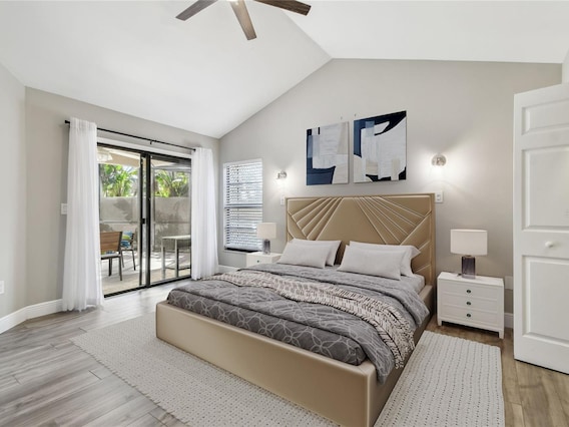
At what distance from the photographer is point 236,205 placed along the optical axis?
539 cm

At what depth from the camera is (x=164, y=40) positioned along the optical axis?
3172 mm

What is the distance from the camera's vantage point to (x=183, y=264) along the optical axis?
508 centimetres

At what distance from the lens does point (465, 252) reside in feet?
9.57

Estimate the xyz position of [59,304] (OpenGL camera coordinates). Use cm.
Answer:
(-273, -110, -344)

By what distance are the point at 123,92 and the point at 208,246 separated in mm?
2678

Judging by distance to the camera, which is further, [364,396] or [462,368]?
[462,368]

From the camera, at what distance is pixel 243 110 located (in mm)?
4881

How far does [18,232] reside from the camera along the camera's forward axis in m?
3.09

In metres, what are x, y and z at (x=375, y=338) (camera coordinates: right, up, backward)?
(0.55, -0.76, -1.75)

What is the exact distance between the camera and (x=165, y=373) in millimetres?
2126

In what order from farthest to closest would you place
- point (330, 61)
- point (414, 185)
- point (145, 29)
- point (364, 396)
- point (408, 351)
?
point (330, 61)
point (414, 185)
point (145, 29)
point (408, 351)
point (364, 396)

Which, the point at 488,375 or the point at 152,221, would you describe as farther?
the point at 152,221

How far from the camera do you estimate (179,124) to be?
4760 mm

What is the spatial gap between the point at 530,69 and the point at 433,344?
2888 millimetres

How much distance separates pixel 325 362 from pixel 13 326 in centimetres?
337

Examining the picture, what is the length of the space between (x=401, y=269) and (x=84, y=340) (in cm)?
324

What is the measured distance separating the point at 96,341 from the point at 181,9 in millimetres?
3349

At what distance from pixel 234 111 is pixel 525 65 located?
12.5 ft

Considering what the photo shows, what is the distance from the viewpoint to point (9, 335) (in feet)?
9.09

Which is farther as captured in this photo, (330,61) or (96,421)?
(330,61)

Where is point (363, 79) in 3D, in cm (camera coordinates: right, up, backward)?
(107, 183, -393)

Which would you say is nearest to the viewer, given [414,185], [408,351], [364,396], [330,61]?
[364,396]
